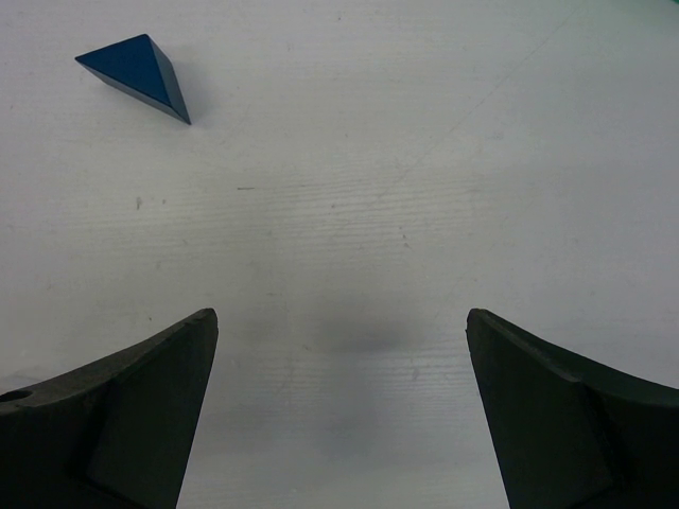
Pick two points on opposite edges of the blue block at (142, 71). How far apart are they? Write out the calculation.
Real size ≈ 2.8 cm
Endpoints: (131, 94), (155, 45)
Apparent size = √((155 − 131)² + (94 − 45)²) = 55 px
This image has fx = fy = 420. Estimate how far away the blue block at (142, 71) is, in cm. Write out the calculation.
Depth = focal length × real size ÷ apparent size = 420 × 2.8 ÷ 55 = 21.4 cm
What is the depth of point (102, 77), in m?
0.223
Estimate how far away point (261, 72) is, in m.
0.238
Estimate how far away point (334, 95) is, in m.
0.238
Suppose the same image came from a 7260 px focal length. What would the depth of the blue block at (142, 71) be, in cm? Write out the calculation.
Depth = focal length × real size ÷ apparent size = 7260 × 2.8 ÷ 55 = 369.6 cm
